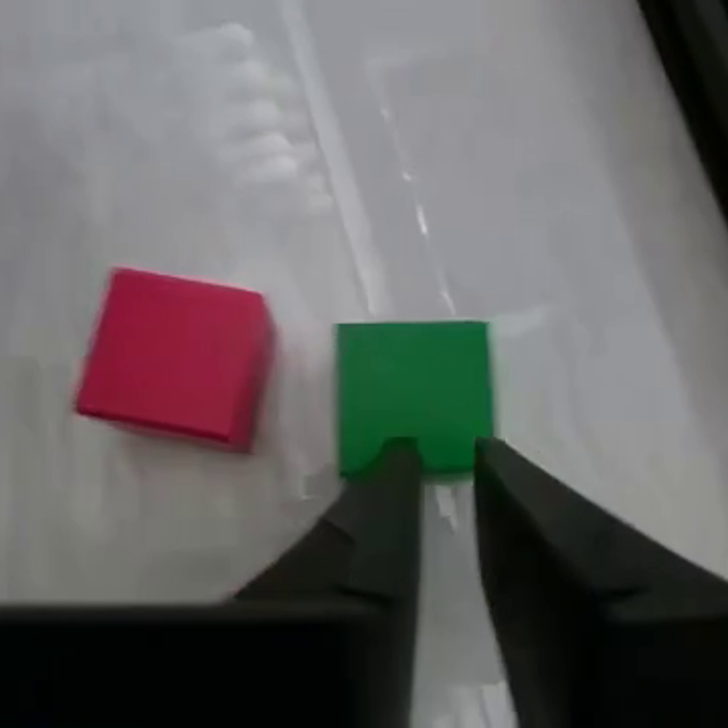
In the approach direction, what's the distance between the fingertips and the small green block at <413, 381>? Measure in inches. 1.0in
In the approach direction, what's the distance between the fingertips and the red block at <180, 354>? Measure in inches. 1.0in
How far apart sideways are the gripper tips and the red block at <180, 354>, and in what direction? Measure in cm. left by 4.9cm
